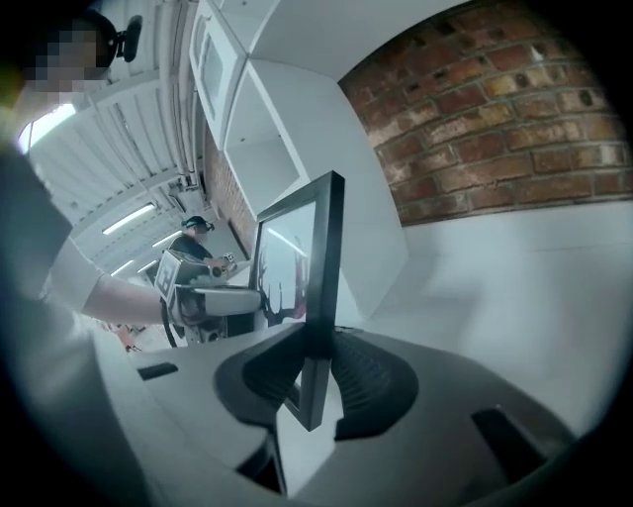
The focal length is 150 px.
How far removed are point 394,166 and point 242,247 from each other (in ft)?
8.203

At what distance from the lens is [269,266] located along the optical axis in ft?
0.524

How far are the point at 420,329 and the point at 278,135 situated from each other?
609mm

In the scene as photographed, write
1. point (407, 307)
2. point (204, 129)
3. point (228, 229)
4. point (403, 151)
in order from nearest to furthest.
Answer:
1. point (407, 307)
2. point (403, 151)
3. point (204, 129)
4. point (228, 229)

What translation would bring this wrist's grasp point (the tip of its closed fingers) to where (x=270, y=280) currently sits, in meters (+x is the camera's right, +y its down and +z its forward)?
(-0.042, -0.020, 0.049)

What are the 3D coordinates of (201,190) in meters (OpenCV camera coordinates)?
(-2.680, -1.387, 2.856)

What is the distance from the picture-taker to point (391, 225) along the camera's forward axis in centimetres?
31.2

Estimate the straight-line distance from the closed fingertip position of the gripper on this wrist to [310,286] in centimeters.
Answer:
2.6

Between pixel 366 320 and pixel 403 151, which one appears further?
pixel 403 151

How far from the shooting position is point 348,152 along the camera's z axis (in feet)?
0.790

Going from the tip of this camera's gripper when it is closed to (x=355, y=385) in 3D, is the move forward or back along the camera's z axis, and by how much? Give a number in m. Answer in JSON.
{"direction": "back", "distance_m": 0.034}

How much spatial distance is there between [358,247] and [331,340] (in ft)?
0.541

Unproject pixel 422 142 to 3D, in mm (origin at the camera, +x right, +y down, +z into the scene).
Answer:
(263, -266, 273)

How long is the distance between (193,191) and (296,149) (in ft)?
13.051

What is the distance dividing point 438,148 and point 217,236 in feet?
8.803

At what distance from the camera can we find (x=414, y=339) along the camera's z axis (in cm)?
17.1

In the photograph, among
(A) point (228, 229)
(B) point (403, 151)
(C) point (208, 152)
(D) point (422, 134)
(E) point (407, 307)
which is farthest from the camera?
(A) point (228, 229)

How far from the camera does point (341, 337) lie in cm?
9.2

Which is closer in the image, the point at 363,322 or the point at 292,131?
the point at 292,131

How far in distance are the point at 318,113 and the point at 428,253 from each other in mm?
390

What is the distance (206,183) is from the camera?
2551mm

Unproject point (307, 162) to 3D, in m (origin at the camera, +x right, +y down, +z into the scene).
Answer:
(-0.012, -0.118, 0.186)

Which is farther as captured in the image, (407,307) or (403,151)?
(403,151)

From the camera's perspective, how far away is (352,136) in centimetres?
25.4

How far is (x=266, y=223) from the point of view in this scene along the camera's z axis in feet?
0.573

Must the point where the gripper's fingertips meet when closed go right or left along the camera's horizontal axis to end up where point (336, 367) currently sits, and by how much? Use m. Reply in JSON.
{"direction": "right", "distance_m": 0.022}

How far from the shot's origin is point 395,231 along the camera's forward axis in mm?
322
